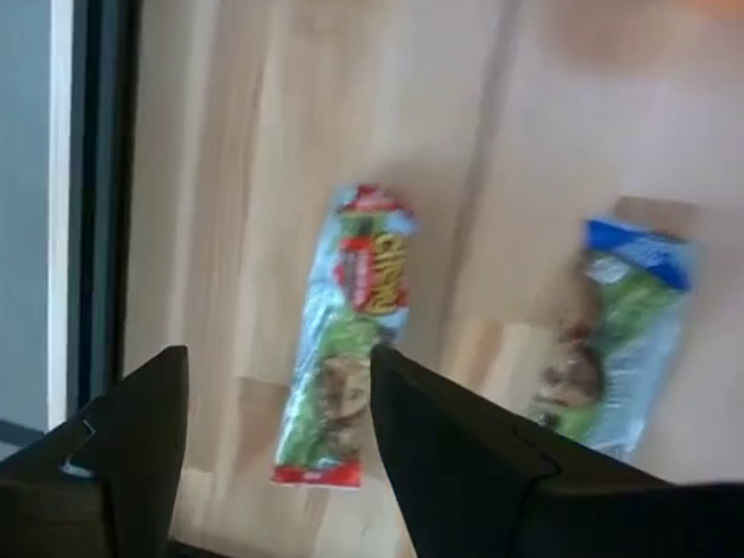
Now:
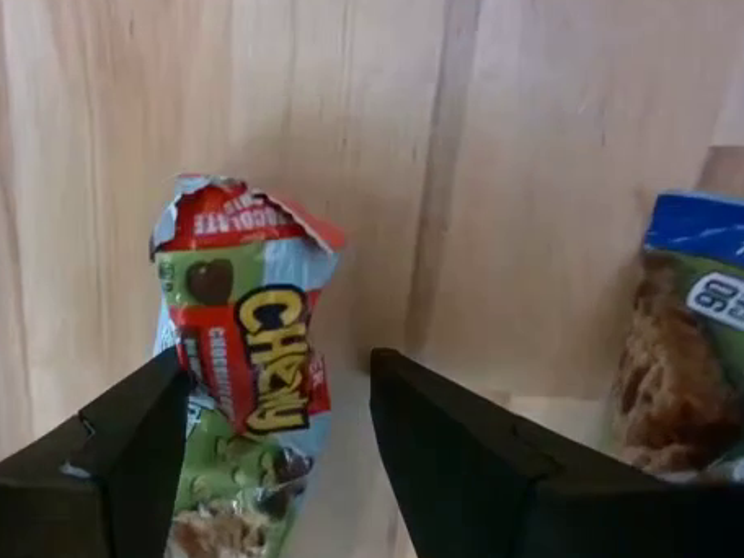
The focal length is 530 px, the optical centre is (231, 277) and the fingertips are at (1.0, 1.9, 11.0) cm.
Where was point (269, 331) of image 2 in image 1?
[386, 253]
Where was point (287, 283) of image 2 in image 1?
[398, 230]
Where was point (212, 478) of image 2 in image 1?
[345, 341]
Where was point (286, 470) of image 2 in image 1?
[384, 336]
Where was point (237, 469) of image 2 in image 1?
[358, 335]
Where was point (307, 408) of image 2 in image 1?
[396, 303]
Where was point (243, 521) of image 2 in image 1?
[361, 363]
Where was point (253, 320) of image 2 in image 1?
[380, 247]
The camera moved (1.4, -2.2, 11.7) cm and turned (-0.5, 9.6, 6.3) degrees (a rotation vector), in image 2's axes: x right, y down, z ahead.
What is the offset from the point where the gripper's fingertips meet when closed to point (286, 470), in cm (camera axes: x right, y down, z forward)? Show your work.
In image 1: (384, 336)
Lens distortion: small
Corrected for the turn = (384, 336) rotated by (0.5, -9.6, -6.3) degrees = (297, 318)
Shift in y = 318 − 470 = -152 px
Pixels from centre = 318 − 277 = 41 px
Depth = (focal length × move down − pixels from centre × move ahead) ÷ shift = (530 × (-2.2) − 41 × 11.7) ÷ (-152) = (-1166 − 479.7) ÷ (-152) = -1645.7 ÷ (-152) = 10.8 cm
Right of the camera = (x − centre x) × depth ÷ focal length = (286 − 231) × 10.8 ÷ 530 = 1.1 cm
Down from the camera = (y − centre y) × depth ÷ focal length = (470 − 277) × 10.8 ÷ 530 = 3.9 cm
From the fingertips = (right, down, depth) − fingertips = (1.1, 3.9, 10.8) − (1.0, 1.9, 11.0) = (0.1, 2.0, -0.2) cm
Would the fingertips close on that exact spot? no
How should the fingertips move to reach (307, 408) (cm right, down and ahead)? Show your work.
In image 1: (396, 303)
Lens distortion: small
Corrected for the turn = (396, 303) rotated by (0.5, -9.6, -6.3) degrees = (304, 285)
Shift in y = 285 − 408 = -123 px
Pixels from centre = 285 − 277 = 8 px
Depth = (focal length × move down − pixels from centre × move ahead) ÷ shift = (530 × (-2.2) − 8 × 11.7) ÷ (-123) = (-1166 − 93.6) ÷ (-123) = -1259.6 ÷ (-123) = 10.2 cm
Right of the camera = (x − centre x) × depth ÷ focal length = (307 − 231) × 10.2 ÷ 530 = 1.5 cm
Down from the camera = (y − centre y) × depth ÷ focal length = (408 − 277) × 10.2 ÷ 530 = 2.5 cm
From the fingertips = (right, down, depth) − fingertips = (1.5, 2.5, 10.2) − (1.0, 1.9, 11.0) = (0.5, 0.6, -0.8) cm
Would the fingertips close on that exact spot? yes
